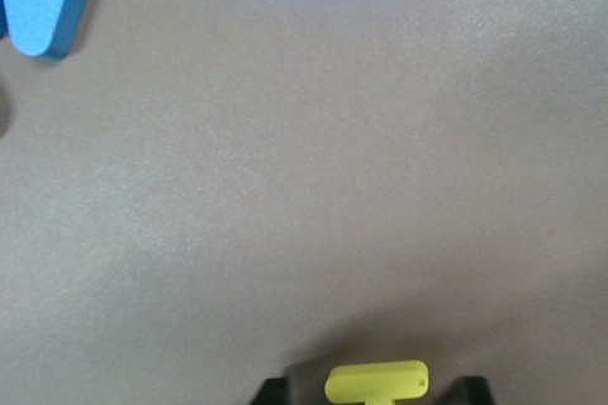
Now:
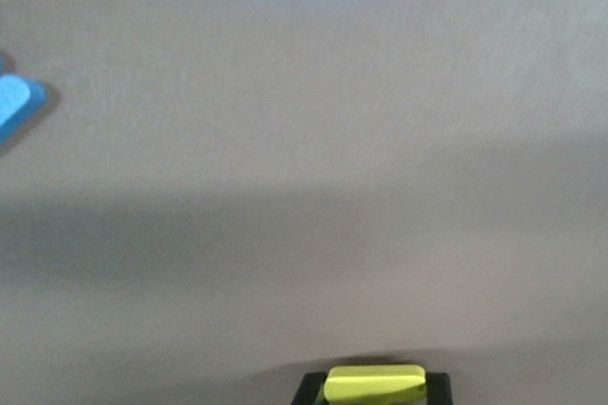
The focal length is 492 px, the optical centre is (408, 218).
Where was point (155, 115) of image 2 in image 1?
out of view
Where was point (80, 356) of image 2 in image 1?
[229, 232]
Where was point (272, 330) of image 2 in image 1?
[411, 124]
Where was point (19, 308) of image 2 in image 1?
[155, 203]
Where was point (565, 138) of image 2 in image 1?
out of view
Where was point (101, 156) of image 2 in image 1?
[169, 5]
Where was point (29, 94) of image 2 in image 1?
out of view
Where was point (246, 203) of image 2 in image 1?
out of view
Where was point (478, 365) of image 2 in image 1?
out of view
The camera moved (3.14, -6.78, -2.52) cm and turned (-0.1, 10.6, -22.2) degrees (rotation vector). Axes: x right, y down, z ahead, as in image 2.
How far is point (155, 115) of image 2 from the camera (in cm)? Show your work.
In image 1: out of view, so can't triangulate
Depth by eye ≈ 15.1 cm
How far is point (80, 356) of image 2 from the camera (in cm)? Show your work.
In image 1: (229, 232)
Lens distortion: small
With the camera's turn undone = (229, 232) rotated by (0.1, -10.6, 22.2) degrees = (129, 139)
Shift in y = 139 − 356 = -217 px
Pixels from centre = 139 − 218 = -79 px
Depth = (focal length × move down − pixels from centre × move ahead) / shift = (492 × (-6.78) − (-79) × (-2.52)) / (-217) = (-3335.76 − 199.08) / (-217) = -3534.84 / (-217) = 16.3 cm
